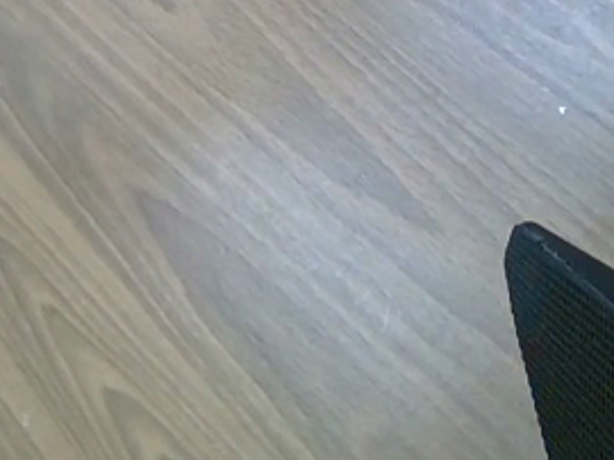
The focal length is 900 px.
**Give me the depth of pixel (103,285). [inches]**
roughly 13.9 in

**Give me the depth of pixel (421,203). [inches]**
roughly 11.3 in

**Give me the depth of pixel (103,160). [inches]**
roughly 13.9 in

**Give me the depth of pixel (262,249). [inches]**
roughly 12.5 in

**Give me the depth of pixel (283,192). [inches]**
roughly 12.3 in

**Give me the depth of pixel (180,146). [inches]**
roughly 13.1 in

